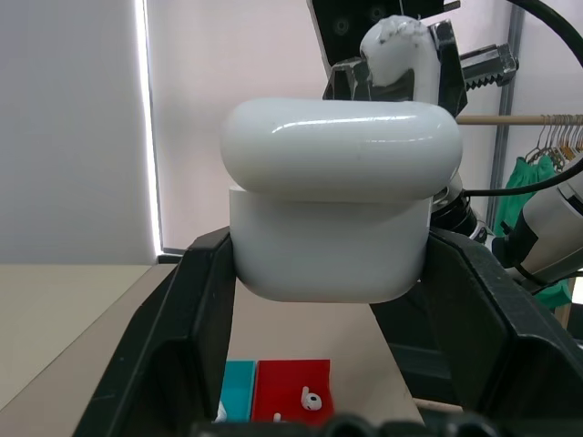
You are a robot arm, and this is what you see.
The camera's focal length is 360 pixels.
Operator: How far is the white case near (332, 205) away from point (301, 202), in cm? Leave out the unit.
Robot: 0.8
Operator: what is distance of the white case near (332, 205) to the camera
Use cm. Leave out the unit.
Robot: 8.5
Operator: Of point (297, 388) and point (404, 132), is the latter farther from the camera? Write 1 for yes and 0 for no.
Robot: 0
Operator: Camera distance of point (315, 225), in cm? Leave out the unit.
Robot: 8.7
